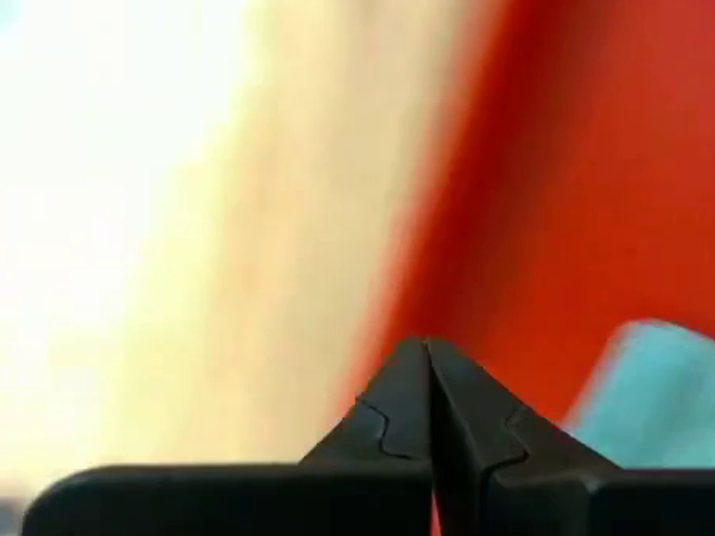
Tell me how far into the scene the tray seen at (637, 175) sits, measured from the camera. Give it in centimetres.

~16.6 centimetres

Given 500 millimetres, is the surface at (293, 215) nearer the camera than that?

yes

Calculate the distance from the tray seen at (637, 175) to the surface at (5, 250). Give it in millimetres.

~290 millimetres

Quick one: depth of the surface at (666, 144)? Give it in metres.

~0.162 metres

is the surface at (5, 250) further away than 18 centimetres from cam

yes

